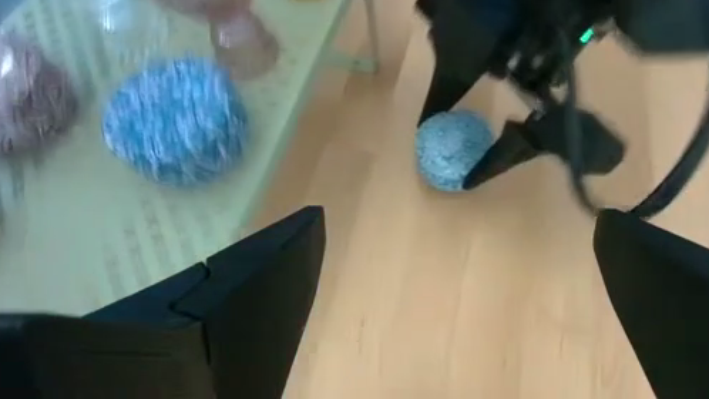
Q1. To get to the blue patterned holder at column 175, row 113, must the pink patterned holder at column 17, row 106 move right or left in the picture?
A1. right

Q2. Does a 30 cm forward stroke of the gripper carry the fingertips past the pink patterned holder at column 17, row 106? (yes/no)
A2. yes

